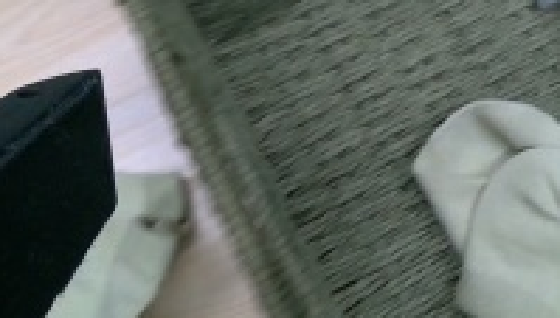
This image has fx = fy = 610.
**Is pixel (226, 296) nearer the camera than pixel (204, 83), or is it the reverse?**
pixel (204, 83)

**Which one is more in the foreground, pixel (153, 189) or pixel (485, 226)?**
pixel (485, 226)

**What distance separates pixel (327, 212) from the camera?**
about 0.260 m

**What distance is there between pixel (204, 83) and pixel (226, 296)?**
about 0.107 m

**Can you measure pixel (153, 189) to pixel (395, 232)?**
about 0.106 m

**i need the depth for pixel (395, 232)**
about 0.254 m

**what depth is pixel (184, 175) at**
about 0.279 m

